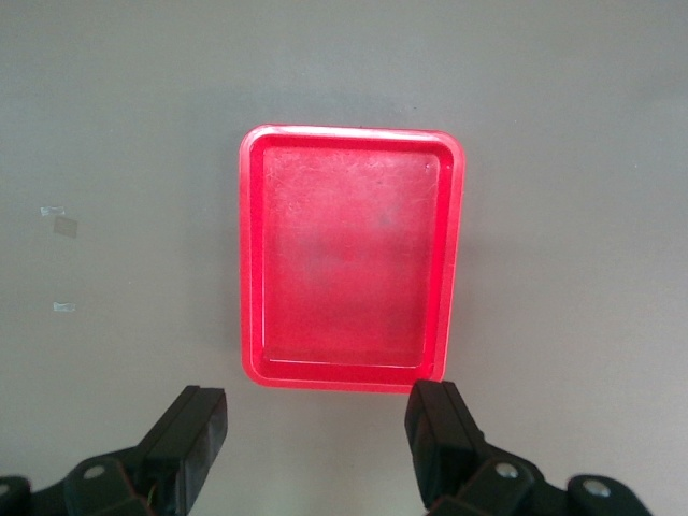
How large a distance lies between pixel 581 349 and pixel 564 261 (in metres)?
0.127

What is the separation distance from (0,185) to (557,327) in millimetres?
751

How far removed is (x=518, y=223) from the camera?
1.717 feet

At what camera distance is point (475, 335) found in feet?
1.828

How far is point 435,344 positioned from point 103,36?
553 mm

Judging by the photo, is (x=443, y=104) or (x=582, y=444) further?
(x=582, y=444)

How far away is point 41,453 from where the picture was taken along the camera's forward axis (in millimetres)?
615

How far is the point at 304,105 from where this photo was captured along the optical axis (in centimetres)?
50.1

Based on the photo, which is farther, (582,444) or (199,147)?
(582,444)

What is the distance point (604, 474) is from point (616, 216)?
377 mm

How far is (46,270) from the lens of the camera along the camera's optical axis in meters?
0.555

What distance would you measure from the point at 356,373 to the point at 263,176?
28.4cm

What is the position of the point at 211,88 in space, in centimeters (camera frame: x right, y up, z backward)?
(-16.4, 20.7, -50.0)

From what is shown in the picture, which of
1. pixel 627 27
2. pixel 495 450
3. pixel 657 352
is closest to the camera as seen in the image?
pixel 495 450

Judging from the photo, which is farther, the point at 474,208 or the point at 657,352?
the point at 657,352

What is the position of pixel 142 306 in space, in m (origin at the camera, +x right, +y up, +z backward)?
(-0.277, -0.064, -0.562)

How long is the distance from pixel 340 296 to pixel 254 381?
158 millimetres

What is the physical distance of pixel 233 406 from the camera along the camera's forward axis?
590 mm

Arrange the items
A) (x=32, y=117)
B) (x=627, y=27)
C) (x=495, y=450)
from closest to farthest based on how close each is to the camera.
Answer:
(x=495, y=450), (x=627, y=27), (x=32, y=117)

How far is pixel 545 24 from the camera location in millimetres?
474

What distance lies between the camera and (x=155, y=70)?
49.7 centimetres

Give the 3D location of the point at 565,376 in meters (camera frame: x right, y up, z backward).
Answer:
(0.301, -0.161, -0.566)

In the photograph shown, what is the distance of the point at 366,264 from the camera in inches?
21.22
